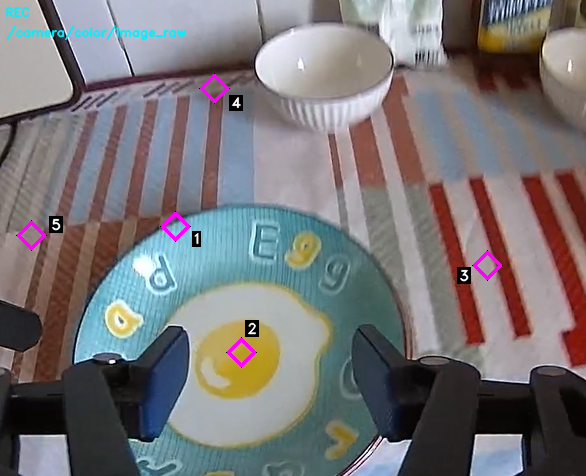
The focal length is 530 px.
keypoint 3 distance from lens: 36.3 centimetres
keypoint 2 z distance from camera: 31.8 centimetres
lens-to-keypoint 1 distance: 34.8 centimetres
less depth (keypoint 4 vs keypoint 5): keypoint 5
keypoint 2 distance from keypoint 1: 9.5 centimetres
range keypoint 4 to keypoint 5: 23.0 centimetres
